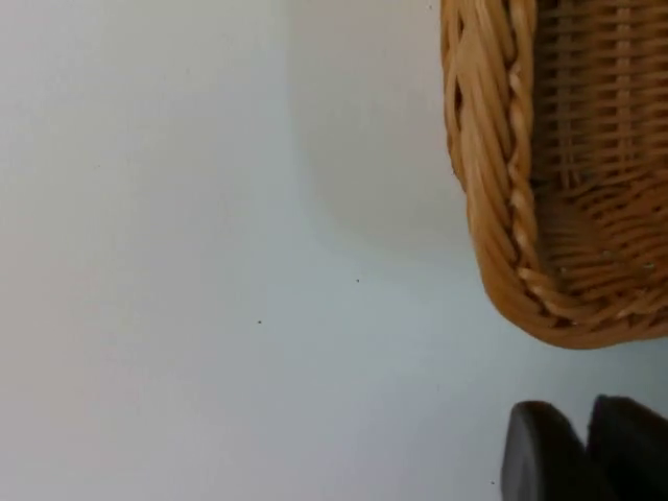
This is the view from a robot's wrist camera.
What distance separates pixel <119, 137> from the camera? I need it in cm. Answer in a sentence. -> The depth of pixel <119, 137> is 19.0 centimeters.
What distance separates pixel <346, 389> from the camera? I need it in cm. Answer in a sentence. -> The depth of pixel <346, 389> is 23.2 centimeters.
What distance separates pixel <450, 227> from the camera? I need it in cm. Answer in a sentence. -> The depth of pixel <450, 227> is 23.2 centimeters.
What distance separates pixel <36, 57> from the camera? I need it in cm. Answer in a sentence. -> The depth of pixel <36, 57> is 17.9 centimeters.
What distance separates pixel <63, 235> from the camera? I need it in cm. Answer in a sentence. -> The depth of pixel <63, 235> is 19.0 centimeters.
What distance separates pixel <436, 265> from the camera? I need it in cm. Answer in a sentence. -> The depth of pixel <436, 265> is 23.4 centimeters.
